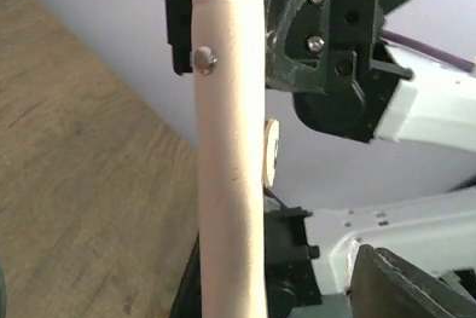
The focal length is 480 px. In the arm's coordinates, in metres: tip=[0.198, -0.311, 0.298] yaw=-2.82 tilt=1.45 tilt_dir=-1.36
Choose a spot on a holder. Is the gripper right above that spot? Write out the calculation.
Holder: pixel (237, 174)
Spot straight below the gripper: below the picture
Error right in the picture ~ 0.007 m
Error up in the picture ~ 0.025 m
Picture right, in the arm's axes = (cos(yaw), sin(yaw)) = (cos(-2.82), sin(-2.82)) = (-0.949, -0.316)
Picture up, in the arm's axes = (-sin(yaw), cos(yaw)) = (0.316, -0.949)
Move = error right * picture right + error up * picture up = 0.007 * (-0.949, -0.316) + 0.025 * (0.316, -0.949) = (0.001, -0.026) m
Goal = tip + move = (0.198, -0.311) + (0.001, -0.026) = (0.199, -0.337) m
Length of the move = sqrt(0.001**2 + (-0.026)**2) = 0.026 m
Lined up (within 0.02 m)? 0.026 >= 0.02, so no
